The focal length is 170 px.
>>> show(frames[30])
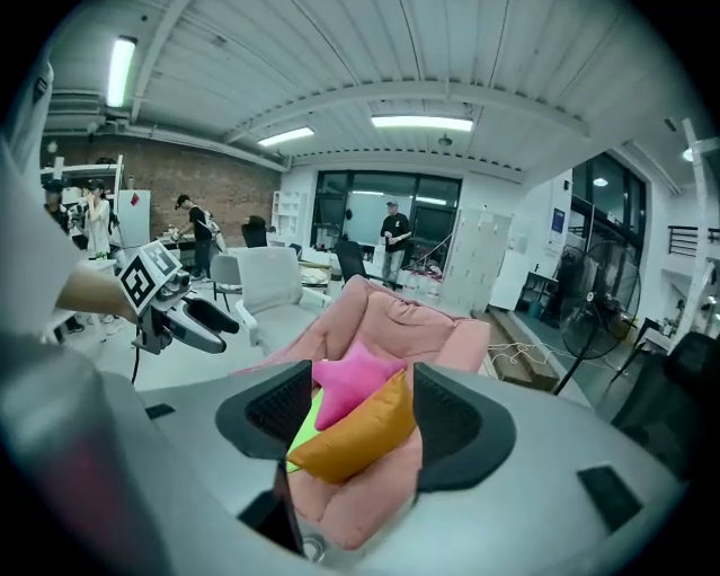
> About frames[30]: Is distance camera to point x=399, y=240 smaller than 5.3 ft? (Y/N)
N
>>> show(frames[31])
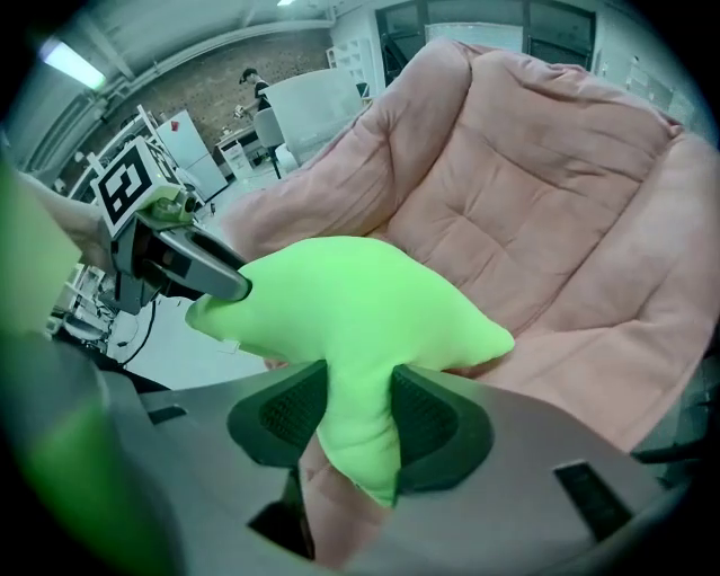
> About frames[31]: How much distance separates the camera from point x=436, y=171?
1.0 ft
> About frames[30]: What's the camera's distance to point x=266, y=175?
12.0 ft
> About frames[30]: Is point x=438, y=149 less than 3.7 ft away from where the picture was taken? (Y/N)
N
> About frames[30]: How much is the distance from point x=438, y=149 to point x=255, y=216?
11.0 ft
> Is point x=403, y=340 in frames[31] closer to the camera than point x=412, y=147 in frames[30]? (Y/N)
Y
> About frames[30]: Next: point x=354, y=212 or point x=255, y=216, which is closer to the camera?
point x=255, y=216
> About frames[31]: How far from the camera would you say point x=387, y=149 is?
1.0 ft
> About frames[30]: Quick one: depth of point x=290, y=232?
13.6 ft
